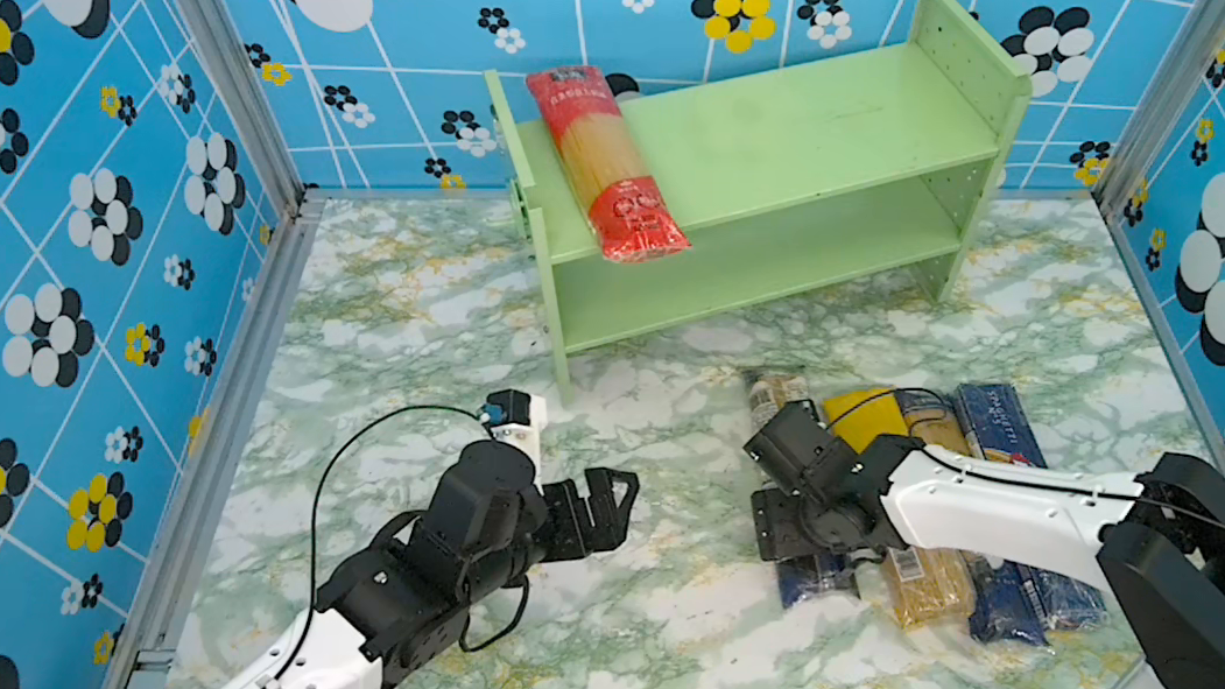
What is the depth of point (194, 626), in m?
0.860
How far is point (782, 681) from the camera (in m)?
0.822
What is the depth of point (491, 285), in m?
1.127
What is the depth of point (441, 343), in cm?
107.2
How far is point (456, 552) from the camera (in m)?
0.594
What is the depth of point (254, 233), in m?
1.188
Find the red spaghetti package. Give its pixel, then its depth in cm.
(633, 217), 76.4 cm
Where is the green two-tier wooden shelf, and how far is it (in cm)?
(847, 170), 87.3 cm
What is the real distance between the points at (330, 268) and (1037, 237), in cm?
96.1
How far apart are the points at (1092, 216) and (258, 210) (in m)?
1.166
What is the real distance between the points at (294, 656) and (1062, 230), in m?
1.068
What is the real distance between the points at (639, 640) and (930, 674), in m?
0.281
